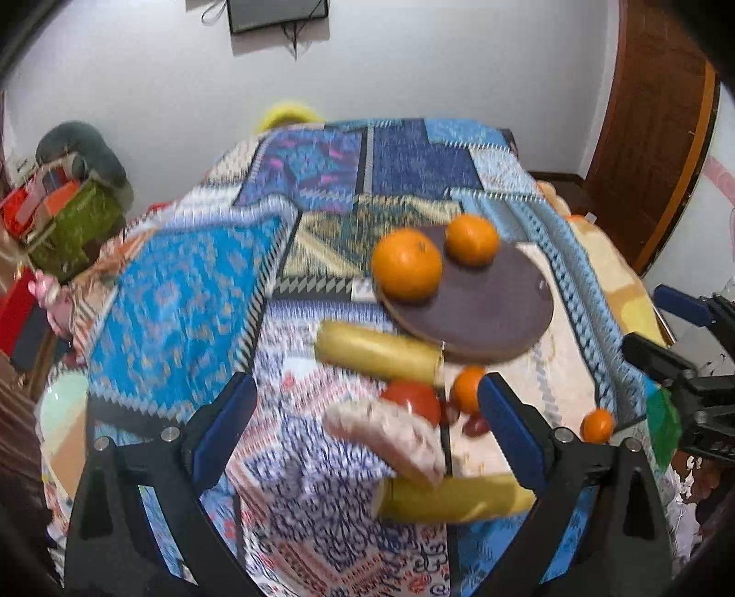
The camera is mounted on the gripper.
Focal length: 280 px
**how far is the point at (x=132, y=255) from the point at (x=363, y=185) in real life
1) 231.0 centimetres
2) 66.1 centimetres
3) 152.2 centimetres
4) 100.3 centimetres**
2) 66.1 centimetres

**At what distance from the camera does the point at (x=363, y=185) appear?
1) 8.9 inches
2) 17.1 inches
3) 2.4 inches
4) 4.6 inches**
2) 17.1 inches

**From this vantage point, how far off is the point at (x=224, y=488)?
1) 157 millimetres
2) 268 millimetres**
1) 157 millimetres

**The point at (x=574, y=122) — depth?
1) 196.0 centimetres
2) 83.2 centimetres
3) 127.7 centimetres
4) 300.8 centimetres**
3) 127.7 centimetres

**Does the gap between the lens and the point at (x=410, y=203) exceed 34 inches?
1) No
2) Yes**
1) No

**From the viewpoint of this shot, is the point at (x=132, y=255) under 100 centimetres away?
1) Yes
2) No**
1) Yes

